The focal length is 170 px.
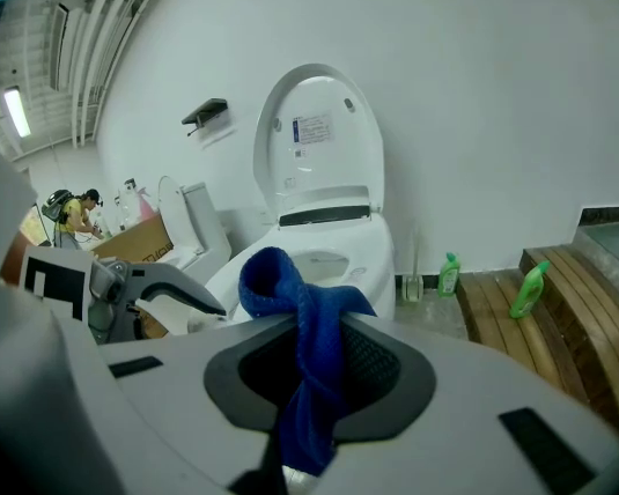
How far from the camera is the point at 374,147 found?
45.0 cm

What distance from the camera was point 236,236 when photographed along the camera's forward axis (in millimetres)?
1133

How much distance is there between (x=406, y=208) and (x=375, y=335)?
0.69 metres

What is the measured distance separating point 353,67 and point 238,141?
0.63 m

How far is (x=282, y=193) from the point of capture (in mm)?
631

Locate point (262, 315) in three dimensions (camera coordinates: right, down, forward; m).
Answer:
(-0.030, 0.043, 0.109)

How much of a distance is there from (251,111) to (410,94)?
26.67 inches

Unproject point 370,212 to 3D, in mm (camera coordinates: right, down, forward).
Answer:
(181, -103, 490)

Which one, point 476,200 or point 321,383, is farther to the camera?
point 476,200

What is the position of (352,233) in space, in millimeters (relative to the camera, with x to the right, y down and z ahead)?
(123, -41, 492)

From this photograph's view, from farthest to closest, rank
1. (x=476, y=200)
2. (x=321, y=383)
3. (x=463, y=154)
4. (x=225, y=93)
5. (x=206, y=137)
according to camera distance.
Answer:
(x=206, y=137)
(x=225, y=93)
(x=476, y=200)
(x=463, y=154)
(x=321, y=383)

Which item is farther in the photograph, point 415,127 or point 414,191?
point 414,191

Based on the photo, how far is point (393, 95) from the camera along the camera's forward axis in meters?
0.43

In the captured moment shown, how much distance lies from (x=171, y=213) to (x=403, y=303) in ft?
4.27

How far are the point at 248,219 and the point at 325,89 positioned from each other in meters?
0.78

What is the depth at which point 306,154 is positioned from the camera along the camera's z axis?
0.56m

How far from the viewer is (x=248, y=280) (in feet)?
0.39

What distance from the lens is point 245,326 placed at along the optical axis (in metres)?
0.08

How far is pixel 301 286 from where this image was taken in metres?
0.10

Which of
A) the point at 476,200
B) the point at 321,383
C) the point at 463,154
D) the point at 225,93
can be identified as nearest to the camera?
the point at 321,383

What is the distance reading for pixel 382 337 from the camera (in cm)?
7.3

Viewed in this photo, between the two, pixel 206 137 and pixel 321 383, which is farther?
pixel 206 137

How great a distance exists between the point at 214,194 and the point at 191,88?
68.4cm
